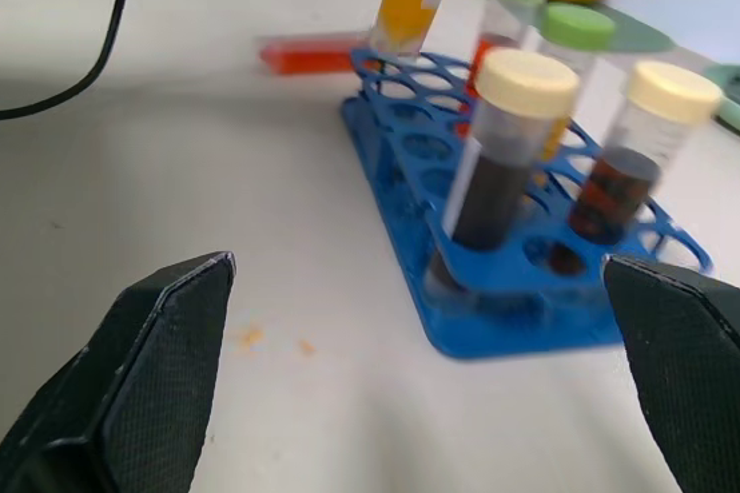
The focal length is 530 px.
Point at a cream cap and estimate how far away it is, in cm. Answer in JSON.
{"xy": [528, 84], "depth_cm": 16.8}
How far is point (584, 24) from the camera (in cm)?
23.5
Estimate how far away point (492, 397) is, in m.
0.212
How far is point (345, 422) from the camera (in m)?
0.193
